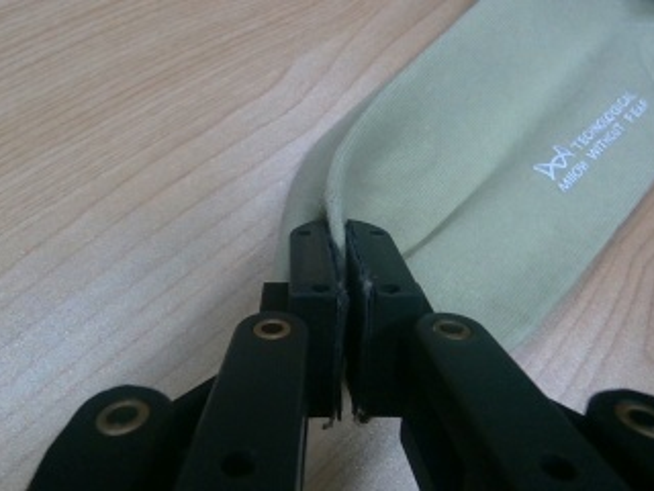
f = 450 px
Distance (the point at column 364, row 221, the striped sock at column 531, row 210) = Not visible
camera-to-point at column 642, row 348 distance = 12.1cm
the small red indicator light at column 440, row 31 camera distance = Small red indicator light not found
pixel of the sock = column 493, row 154
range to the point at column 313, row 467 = 9.9cm
